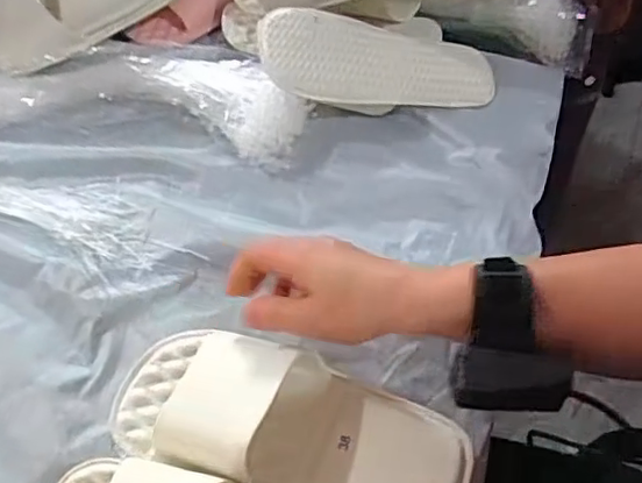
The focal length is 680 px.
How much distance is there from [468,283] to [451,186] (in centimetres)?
18.1

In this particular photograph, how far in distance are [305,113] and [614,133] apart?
1213mm

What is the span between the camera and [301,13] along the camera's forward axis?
2.065ft

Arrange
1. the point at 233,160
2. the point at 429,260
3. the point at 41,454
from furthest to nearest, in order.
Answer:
the point at 233,160, the point at 429,260, the point at 41,454

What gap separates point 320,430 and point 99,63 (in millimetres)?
405

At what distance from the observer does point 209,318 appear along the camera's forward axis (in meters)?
0.545

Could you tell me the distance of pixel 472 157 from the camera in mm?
613

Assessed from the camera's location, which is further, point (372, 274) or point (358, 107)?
point (358, 107)

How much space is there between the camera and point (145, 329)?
0.542m

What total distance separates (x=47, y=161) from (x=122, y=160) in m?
0.071

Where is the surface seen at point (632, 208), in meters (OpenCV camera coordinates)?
(0.748, -0.080, 1.581)

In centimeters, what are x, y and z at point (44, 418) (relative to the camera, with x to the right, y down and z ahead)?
(-18.7, 11.9, 49.5)

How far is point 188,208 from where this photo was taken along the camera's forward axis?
23.69 inches

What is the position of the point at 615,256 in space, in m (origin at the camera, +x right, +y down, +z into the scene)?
(0.192, 0.009, 0.430)

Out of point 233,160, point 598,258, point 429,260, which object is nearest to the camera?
point 598,258

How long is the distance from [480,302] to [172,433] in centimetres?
21.7

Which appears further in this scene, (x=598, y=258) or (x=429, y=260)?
(x=429, y=260)

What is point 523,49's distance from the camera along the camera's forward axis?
72.2cm

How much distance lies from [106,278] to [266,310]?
0.168 meters

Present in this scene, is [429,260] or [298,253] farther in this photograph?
[429,260]

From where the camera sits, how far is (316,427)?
0.474 meters

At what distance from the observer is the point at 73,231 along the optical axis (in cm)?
59.1

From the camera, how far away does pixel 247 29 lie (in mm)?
732
